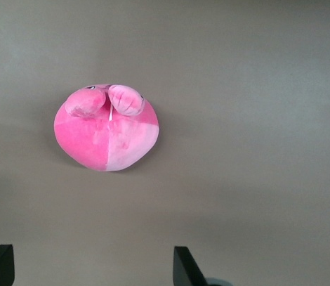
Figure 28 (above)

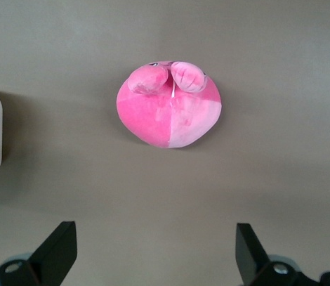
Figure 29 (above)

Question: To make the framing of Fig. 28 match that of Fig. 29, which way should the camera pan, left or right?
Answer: left

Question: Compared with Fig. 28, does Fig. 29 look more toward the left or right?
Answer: left

